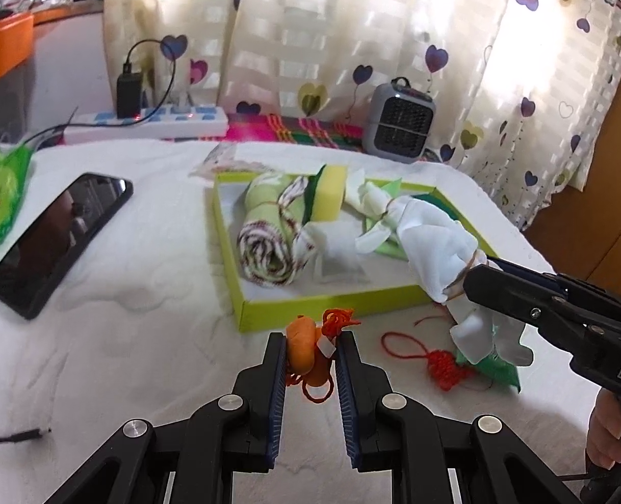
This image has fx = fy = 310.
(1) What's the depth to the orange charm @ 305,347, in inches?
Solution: 4.3 in
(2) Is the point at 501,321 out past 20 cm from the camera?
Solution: No
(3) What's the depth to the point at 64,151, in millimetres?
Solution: 289 mm
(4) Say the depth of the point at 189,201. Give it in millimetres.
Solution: 286 mm
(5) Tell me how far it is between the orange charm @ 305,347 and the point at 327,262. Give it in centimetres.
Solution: 14.8 cm
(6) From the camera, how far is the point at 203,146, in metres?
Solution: 0.379 m
